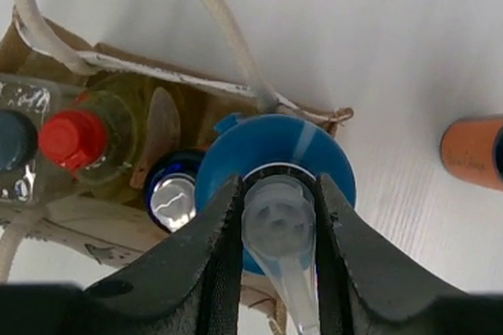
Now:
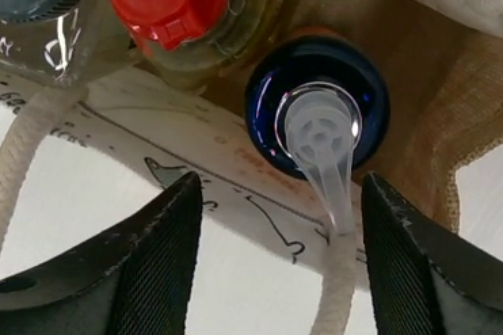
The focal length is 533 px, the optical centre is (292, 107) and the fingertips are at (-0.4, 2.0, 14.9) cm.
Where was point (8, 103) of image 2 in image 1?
[0, 224]
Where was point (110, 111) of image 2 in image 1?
[66, 223]
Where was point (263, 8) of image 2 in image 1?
[137, 139]
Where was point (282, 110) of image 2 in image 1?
[153, 195]
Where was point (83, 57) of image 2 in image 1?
[40, 188]
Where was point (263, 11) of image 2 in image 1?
[138, 141]
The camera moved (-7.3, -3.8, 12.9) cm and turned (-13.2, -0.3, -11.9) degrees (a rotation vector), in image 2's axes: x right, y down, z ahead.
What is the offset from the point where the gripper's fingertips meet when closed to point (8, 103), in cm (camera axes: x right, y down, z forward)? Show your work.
In image 1: (0, 224)
Lens distortion: small
Corrected for the turn = (0, 224) rotated by (13.2, 0.3, 11.9) degrees = (2, 39)
Shift in y = 39 − 103 = -64 px
Pixels from centre = 39 − 107 = -68 px
Depth = (focal length × move down − pixels from centre × move ahead) ÷ shift = (533 × (-3.8) − (-68) × 12.9) ÷ (-64) = (-2025.4 − (-877.2)) ÷ (-64) = -1148.2 ÷ (-64) = 17.9 cm
Right of the camera = (x − centre x) × depth ÷ focal length = (8 − 292) × 17.9 ÷ 533 = -9.5 cm
Down from the camera = (y − centre y) × depth ÷ focal length = (103 − 107) × 17.9 ÷ 533 = -0.1 cm
Offset = (right, down, depth) − fingertips = (-9.5, -0.1, 17.9) − (-0.4, 2.0, 14.9) = (-9.1, -2.1, 3.0) cm
Between the fingers? no
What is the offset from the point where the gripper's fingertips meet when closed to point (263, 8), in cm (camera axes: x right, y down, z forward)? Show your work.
In image 1: (137, 139)
Lens distortion: small
Corrected for the turn = (137, 139) rotated by (13.2, 0.3, 11.9) degrees = (147, -17)
Shift in x = 147 − 263 = -116 px
Pixels from centre = 147 − 292 = -145 px
Depth = (focal length × move right − pixels from centre × move ahead) ÷ shift = (533 × (-7.3) − (-145) × 12.9) ÷ (-116) = (-3890.9 − (-1870.5)) ÷ (-116) = -2020.4 ÷ (-116) = 17.4 cm
Right of the camera = (x − centre x) × depth ÷ focal length = (263 − 292) × 17.4 ÷ 533 = -0.9 cm
Down from the camera = (y − centre y) × depth ÷ focal length = (8 − 107) × 17.4 ÷ 533 = -3.2 cm
Offset = (right, down, depth) − fingertips = (-0.9, -3.2, 17.4) − (-0.4, 2.0, 14.9) = (-0.5, -5.2, 2.5) cm
Between the fingers? no
